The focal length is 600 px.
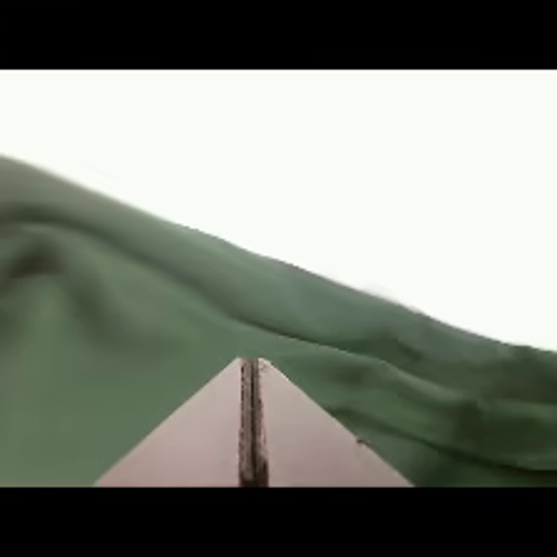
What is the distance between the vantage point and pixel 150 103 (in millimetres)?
331

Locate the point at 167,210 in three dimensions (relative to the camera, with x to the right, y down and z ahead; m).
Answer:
(-0.054, -0.046, 0.351)

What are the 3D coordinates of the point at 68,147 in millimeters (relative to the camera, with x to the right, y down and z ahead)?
(-100, -74, 313)

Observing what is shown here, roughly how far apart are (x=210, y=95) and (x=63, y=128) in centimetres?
8.8

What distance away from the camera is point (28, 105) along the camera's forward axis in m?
0.299

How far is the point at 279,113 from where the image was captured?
375 millimetres

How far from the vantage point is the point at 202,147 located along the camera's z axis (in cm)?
35.5

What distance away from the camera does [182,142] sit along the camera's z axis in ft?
1.140

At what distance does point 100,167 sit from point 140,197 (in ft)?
0.092

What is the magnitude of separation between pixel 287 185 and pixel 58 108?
15.0 centimetres

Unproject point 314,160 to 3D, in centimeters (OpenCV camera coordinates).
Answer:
(3.6, -8.5, 39.7)

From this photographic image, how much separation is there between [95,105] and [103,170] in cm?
3.4

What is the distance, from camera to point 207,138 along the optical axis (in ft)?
1.165

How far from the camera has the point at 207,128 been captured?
0.354 metres

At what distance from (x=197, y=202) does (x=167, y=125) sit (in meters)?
0.048

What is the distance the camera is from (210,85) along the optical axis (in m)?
0.346

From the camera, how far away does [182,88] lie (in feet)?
1.111
